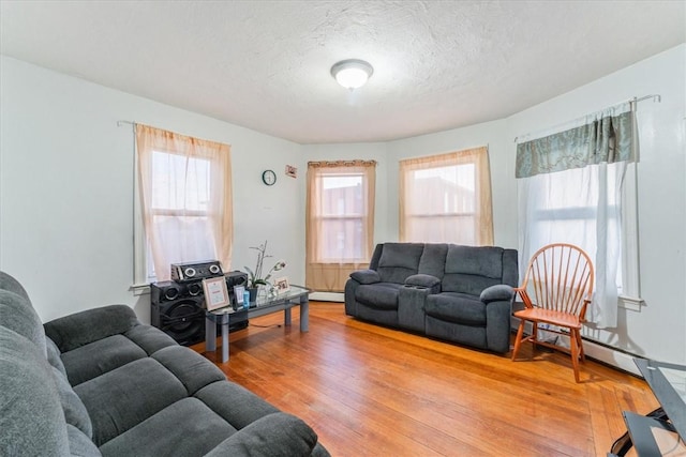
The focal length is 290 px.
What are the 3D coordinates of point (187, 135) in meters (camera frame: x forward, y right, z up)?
(3.23, -1.76, 1.05)

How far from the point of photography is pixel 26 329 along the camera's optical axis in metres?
1.14

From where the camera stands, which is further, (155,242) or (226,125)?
(226,125)

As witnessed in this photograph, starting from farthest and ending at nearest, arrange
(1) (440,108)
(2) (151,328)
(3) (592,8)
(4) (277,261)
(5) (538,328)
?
(4) (277,261) → (1) (440,108) → (5) (538,328) → (2) (151,328) → (3) (592,8)

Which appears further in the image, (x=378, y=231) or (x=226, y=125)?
(x=378, y=231)

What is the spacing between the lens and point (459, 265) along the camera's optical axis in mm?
3506

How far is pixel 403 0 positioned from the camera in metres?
1.63

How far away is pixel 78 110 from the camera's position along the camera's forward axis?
253 centimetres

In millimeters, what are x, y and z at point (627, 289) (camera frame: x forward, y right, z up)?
(2396, 2380, -511)

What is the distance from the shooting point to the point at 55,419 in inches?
24.6

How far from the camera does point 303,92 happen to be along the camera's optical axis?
9.12 feet

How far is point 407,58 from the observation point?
2193mm

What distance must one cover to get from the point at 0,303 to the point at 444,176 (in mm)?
4059

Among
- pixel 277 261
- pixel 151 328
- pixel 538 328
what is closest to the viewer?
pixel 151 328

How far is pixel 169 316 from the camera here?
2754 millimetres

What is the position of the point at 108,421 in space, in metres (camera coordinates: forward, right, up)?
(1.20, -0.98, -0.81)

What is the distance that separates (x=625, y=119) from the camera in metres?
2.38

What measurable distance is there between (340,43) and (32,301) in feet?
10.2

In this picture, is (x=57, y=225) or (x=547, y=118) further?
(x=547, y=118)

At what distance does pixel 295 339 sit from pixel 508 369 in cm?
201

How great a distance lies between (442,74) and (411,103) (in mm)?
607

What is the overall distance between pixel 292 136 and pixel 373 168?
1309 mm

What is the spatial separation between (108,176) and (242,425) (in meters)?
2.70
